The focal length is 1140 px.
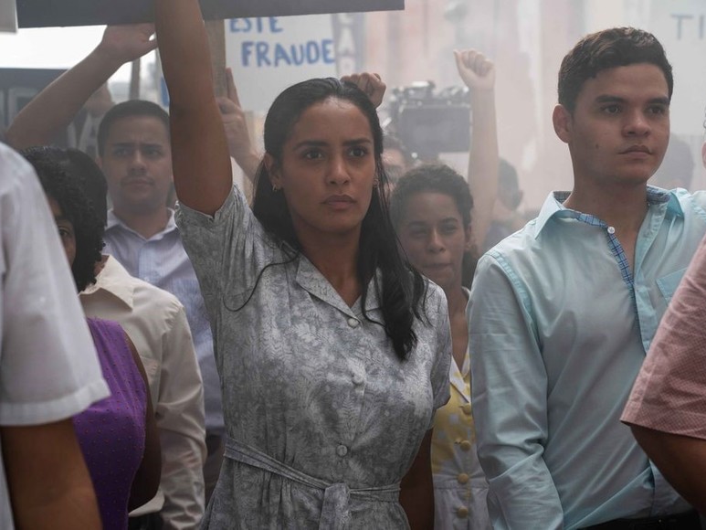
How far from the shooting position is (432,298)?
8.95 feet

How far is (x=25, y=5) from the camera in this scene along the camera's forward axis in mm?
2459

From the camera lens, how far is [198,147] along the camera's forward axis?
7.82ft

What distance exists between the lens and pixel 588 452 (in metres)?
2.55

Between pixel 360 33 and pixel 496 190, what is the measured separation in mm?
1248

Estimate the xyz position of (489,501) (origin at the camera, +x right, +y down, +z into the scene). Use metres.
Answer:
(0.32, 0.56, 2.67)

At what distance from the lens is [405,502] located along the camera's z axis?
2.66 meters

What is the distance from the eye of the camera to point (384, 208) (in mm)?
2818

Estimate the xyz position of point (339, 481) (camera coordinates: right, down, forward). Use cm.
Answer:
(-3, 45, 239)

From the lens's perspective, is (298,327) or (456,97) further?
(456,97)

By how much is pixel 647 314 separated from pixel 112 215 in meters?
2.22

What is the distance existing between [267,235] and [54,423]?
1.22 metres

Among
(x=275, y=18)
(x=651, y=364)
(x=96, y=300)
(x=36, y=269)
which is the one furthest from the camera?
(x=275, y=18)

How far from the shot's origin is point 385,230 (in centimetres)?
278

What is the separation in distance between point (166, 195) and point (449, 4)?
1829 mm

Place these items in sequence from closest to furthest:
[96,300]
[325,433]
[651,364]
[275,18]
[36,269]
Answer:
[36,269] → [651,364] → [325,433] → [96,300] → [275,18]

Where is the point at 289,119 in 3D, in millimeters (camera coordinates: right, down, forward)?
(-148, -342, 2666)

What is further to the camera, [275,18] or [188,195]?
[275,18]

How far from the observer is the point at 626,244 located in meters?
2.70

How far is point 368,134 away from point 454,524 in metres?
1.14

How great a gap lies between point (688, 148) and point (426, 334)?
2768 mm

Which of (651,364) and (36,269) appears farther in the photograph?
(651,364)

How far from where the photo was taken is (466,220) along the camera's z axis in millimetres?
3816
